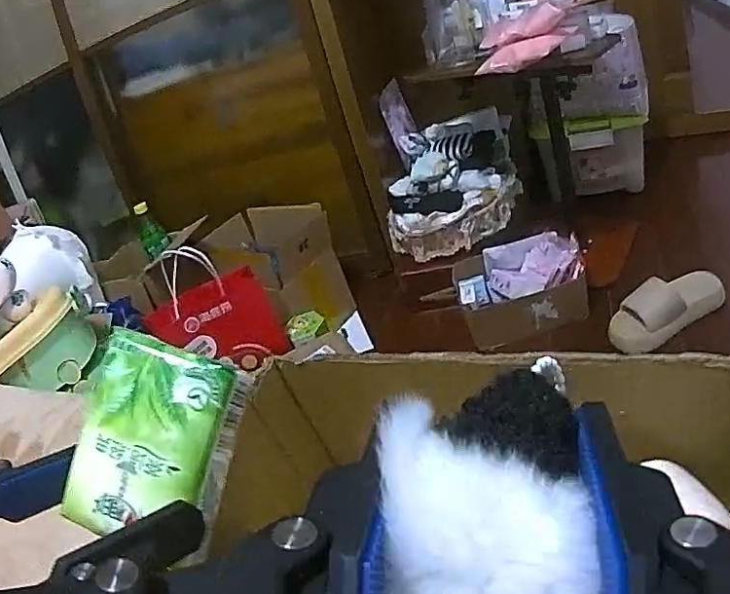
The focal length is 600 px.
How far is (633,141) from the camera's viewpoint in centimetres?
133.7

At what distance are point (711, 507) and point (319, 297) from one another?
1.116 metres

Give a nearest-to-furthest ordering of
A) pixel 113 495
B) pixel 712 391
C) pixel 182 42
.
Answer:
pixel 113 495, pixel 712 391, pixel 182 42

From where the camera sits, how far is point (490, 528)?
83 mm

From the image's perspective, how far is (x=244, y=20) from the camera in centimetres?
131.6

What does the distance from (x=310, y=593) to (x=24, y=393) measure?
27.86 inches

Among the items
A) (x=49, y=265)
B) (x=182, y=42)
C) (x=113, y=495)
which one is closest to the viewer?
(x=113, y=495)

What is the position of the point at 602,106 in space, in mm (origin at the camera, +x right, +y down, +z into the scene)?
(549, -451, 1284)

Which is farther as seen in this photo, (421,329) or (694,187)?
(694,187)

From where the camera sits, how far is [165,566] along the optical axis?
167 millimetres

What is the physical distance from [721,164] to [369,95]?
3.362ft

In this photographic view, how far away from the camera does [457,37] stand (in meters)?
1.135

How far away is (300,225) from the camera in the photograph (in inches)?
49.86

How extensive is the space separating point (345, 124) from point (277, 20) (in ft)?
1.002

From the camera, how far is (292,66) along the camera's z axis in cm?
131.9

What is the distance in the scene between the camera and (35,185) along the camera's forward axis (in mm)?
1781

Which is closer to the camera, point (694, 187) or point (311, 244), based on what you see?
point (311, 244)

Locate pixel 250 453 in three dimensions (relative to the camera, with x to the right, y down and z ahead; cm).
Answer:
(-6.2, 8.1, 30.6)

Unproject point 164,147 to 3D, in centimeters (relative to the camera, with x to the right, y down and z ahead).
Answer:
(-56.2, -39.4, 155.3)

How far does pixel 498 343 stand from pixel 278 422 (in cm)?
85.0

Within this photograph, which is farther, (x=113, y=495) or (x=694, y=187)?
(x=694, y=187)

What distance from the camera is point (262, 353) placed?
1092 mm

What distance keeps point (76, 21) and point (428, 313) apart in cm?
117.4
